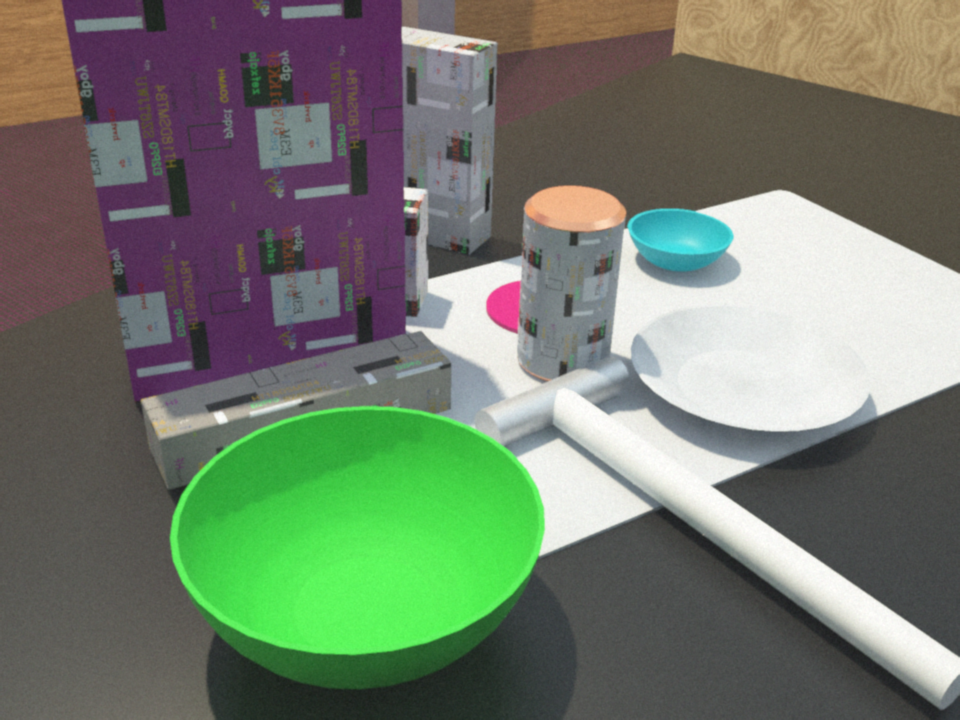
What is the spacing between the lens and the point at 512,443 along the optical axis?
663mm

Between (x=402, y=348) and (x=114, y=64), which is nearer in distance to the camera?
(x=114, y=64)

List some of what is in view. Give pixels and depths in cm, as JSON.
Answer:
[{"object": "box", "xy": [291, 393], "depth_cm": 63.7}, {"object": "can", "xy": [568, 279], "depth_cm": 67.5}]

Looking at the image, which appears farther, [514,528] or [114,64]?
[114,64]

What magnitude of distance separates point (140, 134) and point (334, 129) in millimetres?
114

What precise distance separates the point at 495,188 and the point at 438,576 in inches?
21.25

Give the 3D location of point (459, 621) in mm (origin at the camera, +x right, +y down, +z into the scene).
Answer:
(-10, 131, 523)

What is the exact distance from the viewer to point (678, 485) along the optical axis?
0.595m

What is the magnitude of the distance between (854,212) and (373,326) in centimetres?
51.4

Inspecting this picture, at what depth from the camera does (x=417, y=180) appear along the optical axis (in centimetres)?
87.8

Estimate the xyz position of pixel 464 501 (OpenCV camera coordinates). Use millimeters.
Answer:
(-8, 77, 567)

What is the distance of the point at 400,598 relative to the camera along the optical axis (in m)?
0.542

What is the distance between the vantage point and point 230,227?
0.651 metres

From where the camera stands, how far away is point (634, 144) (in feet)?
3.687

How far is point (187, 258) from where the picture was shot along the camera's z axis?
0.651 meters

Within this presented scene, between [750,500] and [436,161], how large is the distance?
0.394m

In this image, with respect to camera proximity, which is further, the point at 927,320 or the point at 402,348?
the point at 927,320

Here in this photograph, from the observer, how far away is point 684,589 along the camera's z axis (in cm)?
56.1
